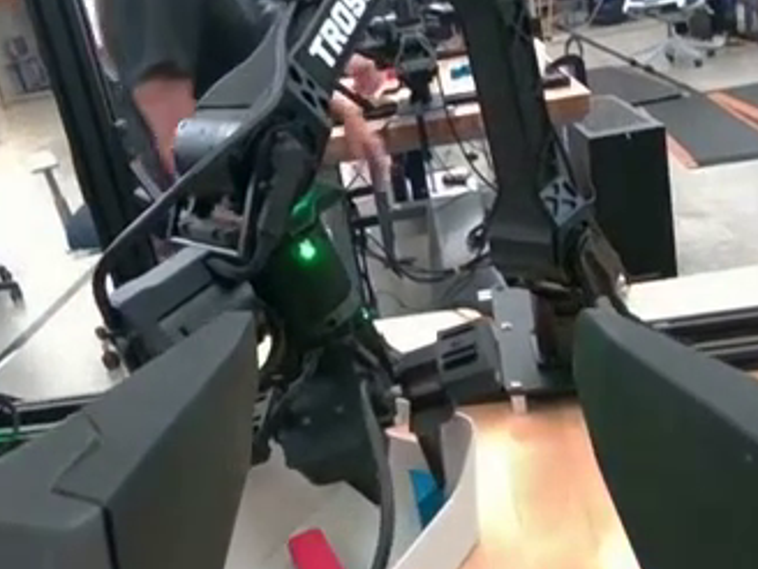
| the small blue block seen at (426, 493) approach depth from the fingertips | 28.8 cm. |
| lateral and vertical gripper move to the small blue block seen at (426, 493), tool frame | Right: 3.2 cm and down: 28.1 cm. |
